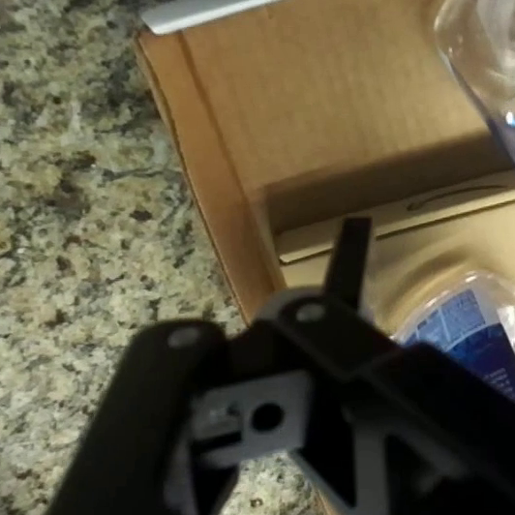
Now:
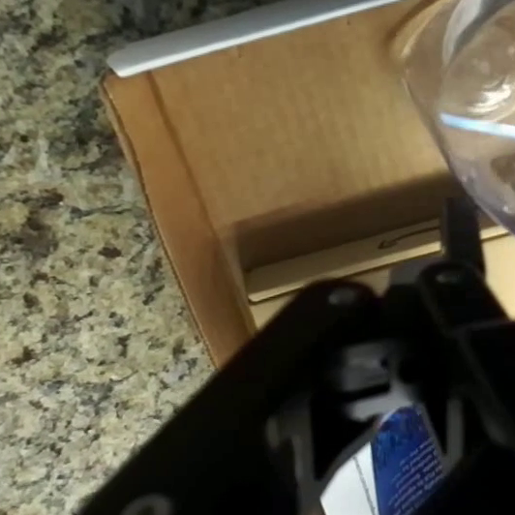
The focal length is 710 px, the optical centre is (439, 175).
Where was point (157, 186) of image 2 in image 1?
[190, 145]
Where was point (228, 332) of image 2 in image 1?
[259, 293]
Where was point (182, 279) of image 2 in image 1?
[216, 239]
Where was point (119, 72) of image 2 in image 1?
[154, 28]
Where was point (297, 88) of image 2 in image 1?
[327, 49]
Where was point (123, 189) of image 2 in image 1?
[154, 151]
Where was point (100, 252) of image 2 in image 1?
[131, 215]
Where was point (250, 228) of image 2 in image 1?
[279, 191]
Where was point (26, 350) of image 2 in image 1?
[59, 313]
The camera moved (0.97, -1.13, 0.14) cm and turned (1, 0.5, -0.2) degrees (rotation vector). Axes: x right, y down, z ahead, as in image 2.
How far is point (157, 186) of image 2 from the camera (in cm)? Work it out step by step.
In image 1: (190, 145)
Lens distortion: small
With the camera's turn undone = (190, 145) rotated by (-1, -0.5, 0.2) degrees = (183, 156)
Shift in y = 156 - 186 = -30 px
Pixels from centre = 156 - 175 = -19 px
Depth = (focal length * move down - pixels from centre * move ahead) / shift = (710 * (-1.13) - (-19) * 0.14) / (-30) = (-802.3 - (-2.66)) / (-30) = -799.64 / (-30) = 26.7 cm
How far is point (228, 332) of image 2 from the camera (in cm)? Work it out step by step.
In image 1: (259, 293)
Lens distortion: small
With the camera's turn undone = (259, 293) rotated by (-1, -0.5, 0.2) degrees = (251, 305)
Shift in y = 305 - 332 = -27 px
Pixels from centre = 305 - 175 = 130 px
Depth = (focal length * move down - pixels from centre * move ahead) / shift = (710 * (-1.13) - 130 * 0.14) / (-27) = (-802.3 - 18.2) / (-27) = -820.5 / (-27) = 30.4 cm
